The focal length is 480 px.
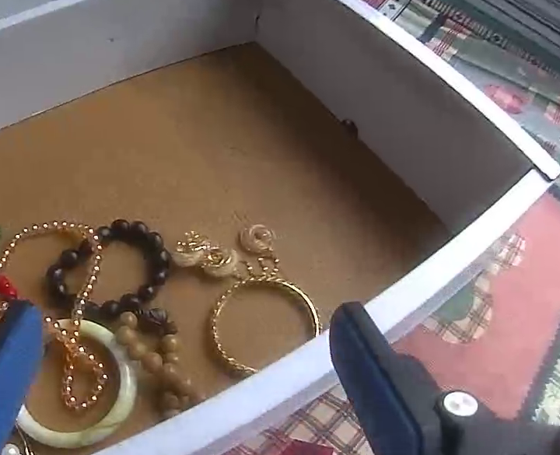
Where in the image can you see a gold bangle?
(265,326)

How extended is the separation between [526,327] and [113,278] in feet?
0.962

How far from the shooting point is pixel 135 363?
258 mm

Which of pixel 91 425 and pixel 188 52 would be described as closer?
pixel 91 425

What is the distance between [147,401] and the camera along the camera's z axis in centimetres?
25.1

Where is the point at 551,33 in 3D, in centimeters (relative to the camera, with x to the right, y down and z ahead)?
(33.4, -21.1, 46.6)

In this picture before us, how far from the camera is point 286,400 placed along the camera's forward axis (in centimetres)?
17.7

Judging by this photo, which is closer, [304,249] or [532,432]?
[532,432]

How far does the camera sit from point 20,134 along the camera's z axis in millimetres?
348

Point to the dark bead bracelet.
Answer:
[113, 269]

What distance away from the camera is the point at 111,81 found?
38.7cm

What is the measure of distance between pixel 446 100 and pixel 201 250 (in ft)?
0.630

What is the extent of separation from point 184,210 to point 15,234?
0.123 meters

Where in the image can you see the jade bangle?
(120, 407)

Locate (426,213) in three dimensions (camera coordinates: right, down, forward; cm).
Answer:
(11.3, -0.9, 35.5)

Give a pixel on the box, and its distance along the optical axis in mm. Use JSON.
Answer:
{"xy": [36, 43], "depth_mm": 309}

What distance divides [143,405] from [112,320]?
0.186 ft

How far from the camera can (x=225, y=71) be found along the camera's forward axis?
1.377 ft

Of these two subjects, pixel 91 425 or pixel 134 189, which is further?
pixel 134 189

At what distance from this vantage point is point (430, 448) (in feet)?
0.250

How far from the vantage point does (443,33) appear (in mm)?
505
